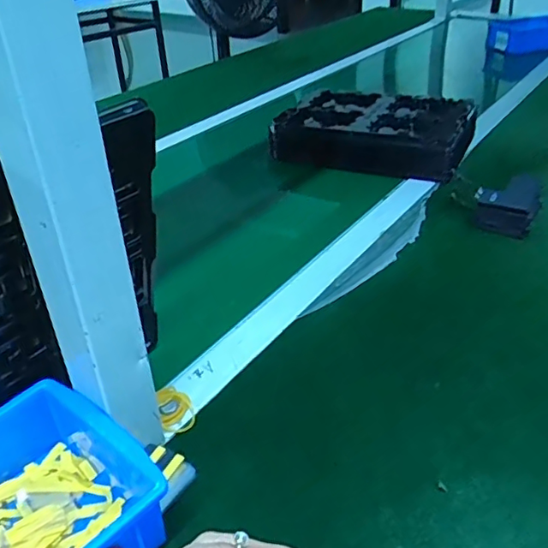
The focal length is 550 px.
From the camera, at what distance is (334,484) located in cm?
40.0

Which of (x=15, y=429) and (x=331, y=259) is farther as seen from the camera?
(x=331, y=259)

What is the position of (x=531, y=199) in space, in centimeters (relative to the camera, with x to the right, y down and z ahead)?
(31.9, -9.3, 68.6)

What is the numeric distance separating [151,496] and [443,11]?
198.1 cm

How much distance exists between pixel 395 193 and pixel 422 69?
148.4 cm

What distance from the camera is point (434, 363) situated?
1.590 feet

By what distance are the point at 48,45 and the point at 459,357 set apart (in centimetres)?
39.7

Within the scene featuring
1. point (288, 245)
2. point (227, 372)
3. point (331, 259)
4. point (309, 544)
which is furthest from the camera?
point (288, 245)

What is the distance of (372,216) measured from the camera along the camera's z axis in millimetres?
721

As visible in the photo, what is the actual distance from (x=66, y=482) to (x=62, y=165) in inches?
9.18

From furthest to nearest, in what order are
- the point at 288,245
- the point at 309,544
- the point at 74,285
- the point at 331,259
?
the point at 288,245 > the point at 331,259 > the point at 309,544 > the point at 74,285

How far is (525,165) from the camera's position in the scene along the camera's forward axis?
828 millimetres

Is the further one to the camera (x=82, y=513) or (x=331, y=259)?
(x=331, y=259)

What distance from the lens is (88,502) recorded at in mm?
378

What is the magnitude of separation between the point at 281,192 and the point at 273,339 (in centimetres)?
49.5

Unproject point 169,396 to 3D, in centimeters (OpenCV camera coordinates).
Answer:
(-8.6, 10.1, 45.5)

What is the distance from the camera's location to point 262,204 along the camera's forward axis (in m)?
1.008

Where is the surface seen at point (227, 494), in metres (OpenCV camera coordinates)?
(-0.033, 0.155, 0.390)

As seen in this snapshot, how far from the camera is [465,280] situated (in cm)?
60.5

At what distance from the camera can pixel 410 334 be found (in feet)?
1.694

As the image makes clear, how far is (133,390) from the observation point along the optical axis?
387 mm

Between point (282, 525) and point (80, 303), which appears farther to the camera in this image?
point (282, 525)

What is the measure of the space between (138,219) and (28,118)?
0.169m
